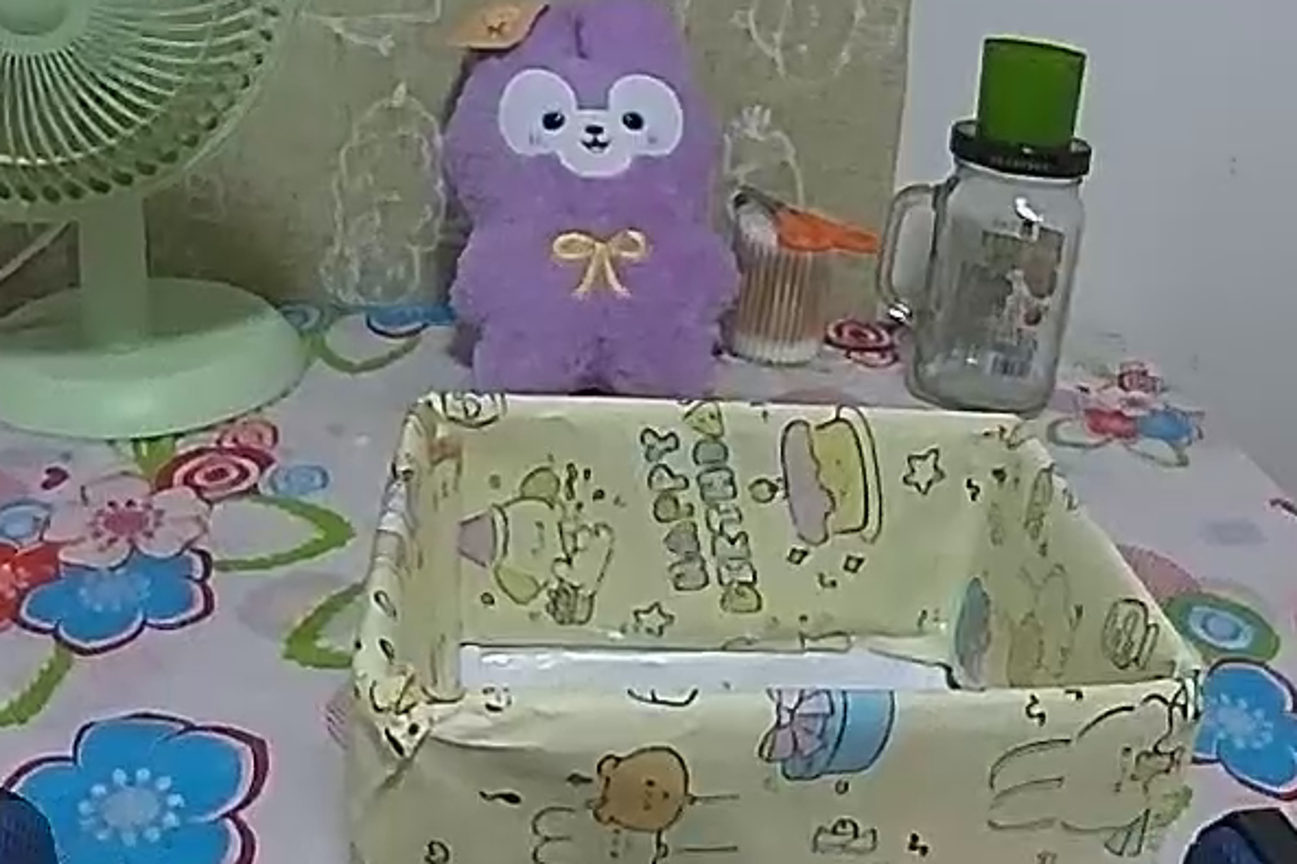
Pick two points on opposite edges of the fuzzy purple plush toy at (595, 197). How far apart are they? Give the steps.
Physical size: about 12.6 cm
Endpoints: (463, 206), (718, 189)
Apparent size = sqrt((718 - 463)^2 + (206 - 189)^2) = 256 px
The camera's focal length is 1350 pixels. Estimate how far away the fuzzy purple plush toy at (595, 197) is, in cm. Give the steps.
Depth = focal length * physical size / apparent size = 1350 * 12.6 / 256 = 66.4 cm
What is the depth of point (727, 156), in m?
0.758
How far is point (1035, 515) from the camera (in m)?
0.386
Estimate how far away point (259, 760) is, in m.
0.395
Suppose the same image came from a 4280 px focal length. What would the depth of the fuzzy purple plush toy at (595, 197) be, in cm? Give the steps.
Depth = focal length * physical size / apparent size = 4280 * 12.6 / 256 = 210.7 cm
